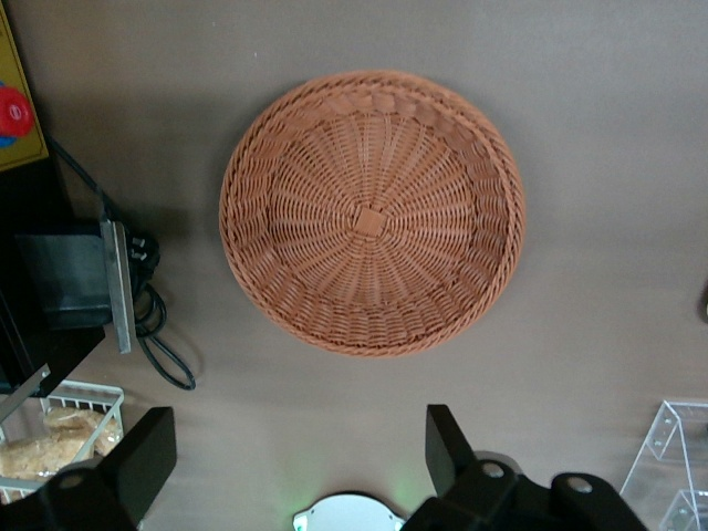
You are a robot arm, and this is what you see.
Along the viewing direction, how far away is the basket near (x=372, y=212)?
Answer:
44.1 cm
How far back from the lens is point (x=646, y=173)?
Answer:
42.4 cm
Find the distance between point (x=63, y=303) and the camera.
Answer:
45.3 cm
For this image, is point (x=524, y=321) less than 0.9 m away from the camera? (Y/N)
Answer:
Y
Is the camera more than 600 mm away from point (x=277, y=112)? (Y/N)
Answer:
N
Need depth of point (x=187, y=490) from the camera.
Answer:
70.2 cm
